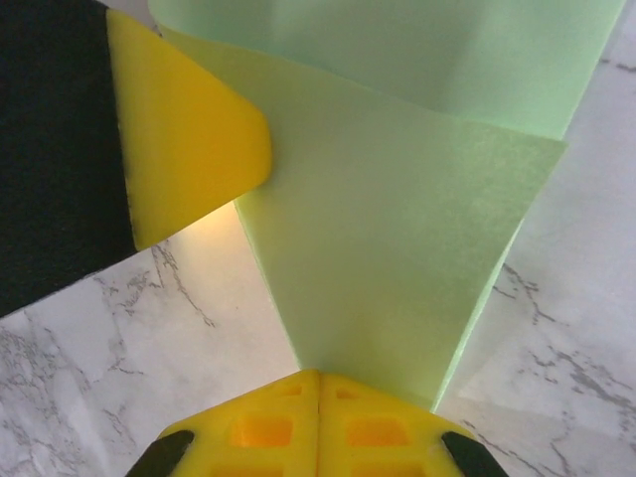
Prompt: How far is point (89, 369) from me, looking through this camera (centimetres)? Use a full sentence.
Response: Along the camera's viewing axis, point (89, 369) is 14.0 centimetres out.

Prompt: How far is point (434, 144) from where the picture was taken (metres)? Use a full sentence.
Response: From where the picture was taken, point (434, 144) is about 0.074 metres away.

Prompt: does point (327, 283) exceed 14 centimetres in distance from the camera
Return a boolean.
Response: false

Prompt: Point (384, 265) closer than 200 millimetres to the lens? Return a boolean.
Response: true

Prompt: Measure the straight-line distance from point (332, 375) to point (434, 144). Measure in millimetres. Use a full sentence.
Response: Measured point to point, point (332, 375) and point (434, 144) are 53 millimetres apart.

